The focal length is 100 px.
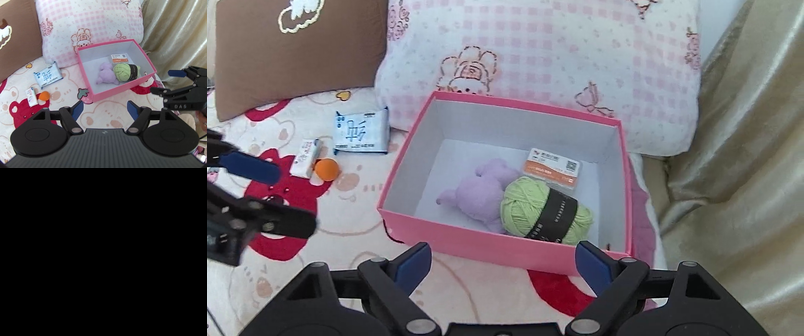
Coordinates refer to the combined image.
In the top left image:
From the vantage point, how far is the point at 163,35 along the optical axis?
608 millimetres

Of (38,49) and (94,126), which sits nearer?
(94,126)

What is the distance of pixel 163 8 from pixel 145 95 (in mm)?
646

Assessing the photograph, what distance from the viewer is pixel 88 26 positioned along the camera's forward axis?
388 millimetres

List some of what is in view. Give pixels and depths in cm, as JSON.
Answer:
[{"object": "small white packet", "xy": [31, 96], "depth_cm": 31.8}, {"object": "bear-print blanket", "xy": [110, 116], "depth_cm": 36.0}, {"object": "pink box", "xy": [122, 86], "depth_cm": 33.2}, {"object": "orange-and-white card case", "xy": [119, 58], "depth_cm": 45.6}, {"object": "purple plush toy", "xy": [107, 76], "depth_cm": 39.9}, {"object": "blue tissue pack", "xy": [47, 76], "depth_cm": 36.5}]

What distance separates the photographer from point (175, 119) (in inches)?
2.52

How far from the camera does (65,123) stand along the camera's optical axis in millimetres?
68

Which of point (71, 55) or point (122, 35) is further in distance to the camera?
point (122, 35)

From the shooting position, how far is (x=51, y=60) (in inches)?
14.73

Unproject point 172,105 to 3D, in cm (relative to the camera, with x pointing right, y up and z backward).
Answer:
(10.8, -4.1, -12.0)

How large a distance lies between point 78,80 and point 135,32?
43.3 centimetres

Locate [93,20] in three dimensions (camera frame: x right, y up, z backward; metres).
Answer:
(-0.052, 0.272, -0.384)

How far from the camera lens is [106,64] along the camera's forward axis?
0.428 metres

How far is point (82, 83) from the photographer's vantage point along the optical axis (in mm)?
408

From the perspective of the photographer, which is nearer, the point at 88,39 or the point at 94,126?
the point at 94,126

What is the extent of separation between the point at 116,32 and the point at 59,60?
1.028 ft

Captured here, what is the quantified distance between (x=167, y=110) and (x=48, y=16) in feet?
1.520

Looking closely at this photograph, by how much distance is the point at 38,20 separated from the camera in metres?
0.289
